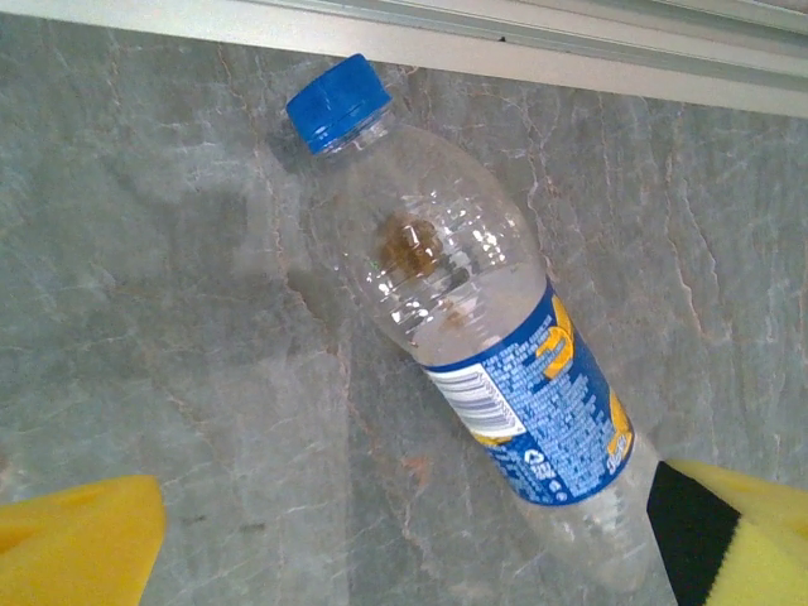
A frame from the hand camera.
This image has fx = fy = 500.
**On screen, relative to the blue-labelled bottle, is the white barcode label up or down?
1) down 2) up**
1

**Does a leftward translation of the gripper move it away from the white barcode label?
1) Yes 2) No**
1

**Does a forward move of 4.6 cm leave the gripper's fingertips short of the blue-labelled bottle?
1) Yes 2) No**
1

